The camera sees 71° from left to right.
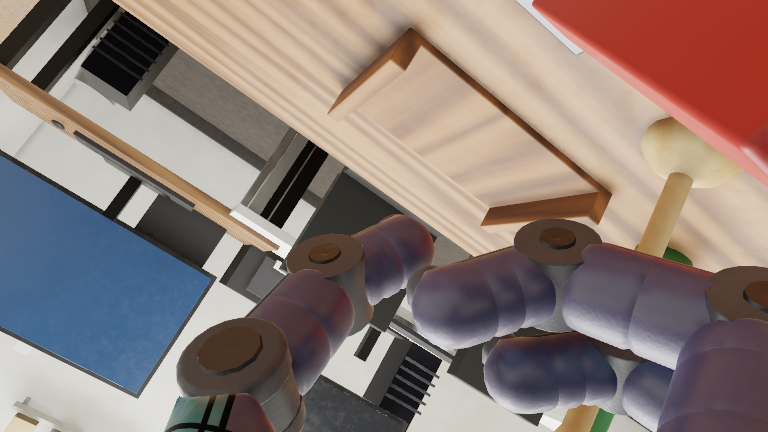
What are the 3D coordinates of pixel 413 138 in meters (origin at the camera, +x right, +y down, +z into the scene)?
(0.032, -0.085, 0.593)

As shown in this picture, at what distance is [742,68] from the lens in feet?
0.312

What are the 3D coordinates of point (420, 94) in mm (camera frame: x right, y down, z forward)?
(34, -112, 501)

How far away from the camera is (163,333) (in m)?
2.211

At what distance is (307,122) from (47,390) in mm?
3796

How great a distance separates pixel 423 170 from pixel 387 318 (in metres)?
1.162

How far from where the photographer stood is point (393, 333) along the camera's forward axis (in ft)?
8.348

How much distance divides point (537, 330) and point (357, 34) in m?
1.720

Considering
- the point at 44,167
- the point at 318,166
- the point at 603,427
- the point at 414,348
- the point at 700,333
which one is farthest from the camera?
the point at 44,167

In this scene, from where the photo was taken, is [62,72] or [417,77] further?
[62,72]

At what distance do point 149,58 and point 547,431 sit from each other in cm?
457.5

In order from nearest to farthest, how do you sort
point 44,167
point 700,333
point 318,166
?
point 700,333 → point 318,166 → point 44,167

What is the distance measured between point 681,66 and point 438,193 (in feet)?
2.018

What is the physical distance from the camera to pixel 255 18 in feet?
1.819

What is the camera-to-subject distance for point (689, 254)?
1.716 feet

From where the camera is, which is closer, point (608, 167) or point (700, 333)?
point (700, 333)

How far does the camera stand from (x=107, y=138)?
1912 mm

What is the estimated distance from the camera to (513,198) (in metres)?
0.597

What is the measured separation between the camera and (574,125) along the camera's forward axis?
1.428ft

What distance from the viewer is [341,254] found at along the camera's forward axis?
0.272ft

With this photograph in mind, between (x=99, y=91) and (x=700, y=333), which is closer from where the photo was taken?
(x=700, y=333)

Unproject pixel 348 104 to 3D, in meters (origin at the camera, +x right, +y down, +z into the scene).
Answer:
(-0.035, -0.110, 0.534)

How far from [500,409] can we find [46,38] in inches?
173.83
